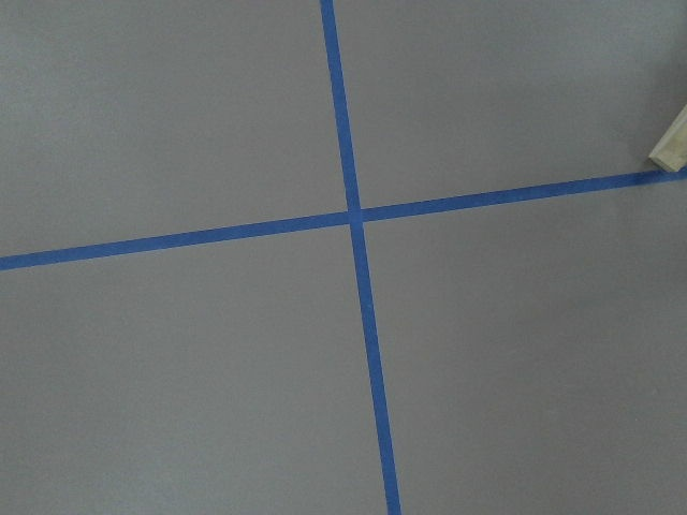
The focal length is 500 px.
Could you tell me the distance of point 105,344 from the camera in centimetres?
37.6

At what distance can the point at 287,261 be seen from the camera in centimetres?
37.6

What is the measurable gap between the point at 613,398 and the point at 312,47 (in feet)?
1.14

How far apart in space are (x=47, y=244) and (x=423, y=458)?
32.6cm

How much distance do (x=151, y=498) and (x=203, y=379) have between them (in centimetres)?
9.7

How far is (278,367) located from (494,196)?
0.21 m

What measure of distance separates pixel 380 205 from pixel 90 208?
8.66 inches

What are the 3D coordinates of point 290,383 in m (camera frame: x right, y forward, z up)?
(-0.040, 0.373, -0.092)

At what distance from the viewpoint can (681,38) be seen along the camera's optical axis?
1.236ft

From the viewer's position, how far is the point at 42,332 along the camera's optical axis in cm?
37.7

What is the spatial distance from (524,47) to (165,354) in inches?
14.04

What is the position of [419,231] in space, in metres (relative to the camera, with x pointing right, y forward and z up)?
(0.056, 0.375, 0.022)

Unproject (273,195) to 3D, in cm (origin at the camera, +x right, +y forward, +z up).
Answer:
(-5.3, 37.7, 4.9)

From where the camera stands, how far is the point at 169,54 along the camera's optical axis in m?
0.38

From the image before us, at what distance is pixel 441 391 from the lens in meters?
0.37

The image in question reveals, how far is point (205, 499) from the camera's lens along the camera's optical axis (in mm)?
372

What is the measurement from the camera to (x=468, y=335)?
372mm

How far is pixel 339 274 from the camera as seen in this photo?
37.5 cm
